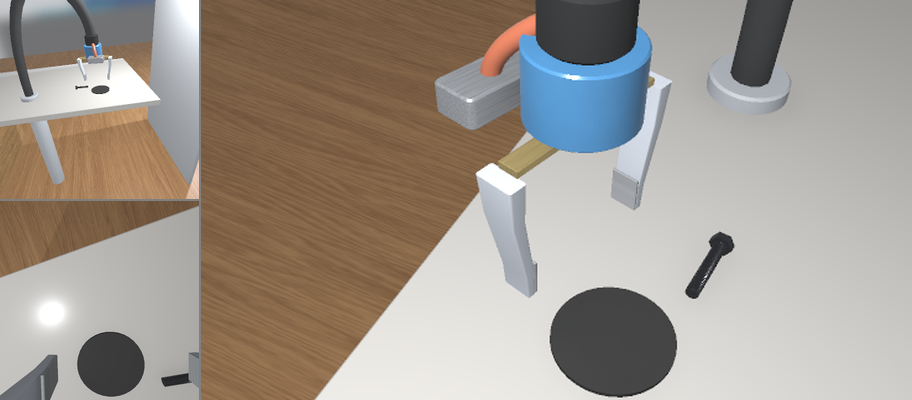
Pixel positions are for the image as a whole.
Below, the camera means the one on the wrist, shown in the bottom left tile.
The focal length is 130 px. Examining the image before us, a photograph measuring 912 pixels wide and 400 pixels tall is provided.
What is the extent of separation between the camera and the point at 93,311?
0.18m

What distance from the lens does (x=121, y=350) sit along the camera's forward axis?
0.610 ft

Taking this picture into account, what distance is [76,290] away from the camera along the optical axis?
182mm

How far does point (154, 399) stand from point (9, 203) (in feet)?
4.03

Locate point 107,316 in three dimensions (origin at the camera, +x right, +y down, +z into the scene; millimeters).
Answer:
(11, 23, 186)

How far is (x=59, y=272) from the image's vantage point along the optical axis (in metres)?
0.18

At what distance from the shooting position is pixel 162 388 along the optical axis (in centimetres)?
19.6

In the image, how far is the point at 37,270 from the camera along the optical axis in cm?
17.8

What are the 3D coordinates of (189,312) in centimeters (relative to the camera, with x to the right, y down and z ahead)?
(12.7, 1.7, 18.9)

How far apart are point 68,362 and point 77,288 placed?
4.50 inches

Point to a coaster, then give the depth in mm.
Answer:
(110, 364), 187 mm

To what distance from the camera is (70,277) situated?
0.592ft

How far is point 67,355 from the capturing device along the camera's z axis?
0.616 ft
